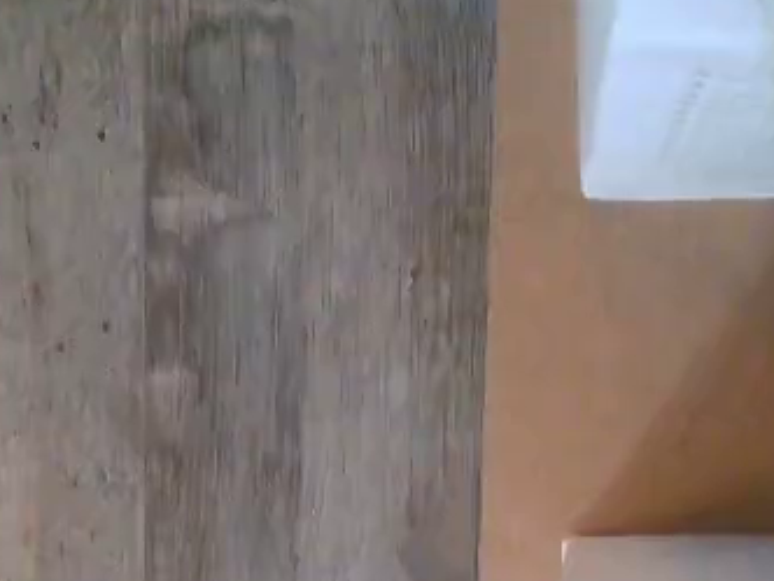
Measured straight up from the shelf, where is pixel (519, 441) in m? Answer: 0.000 meters
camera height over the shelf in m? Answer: 0.294 meters
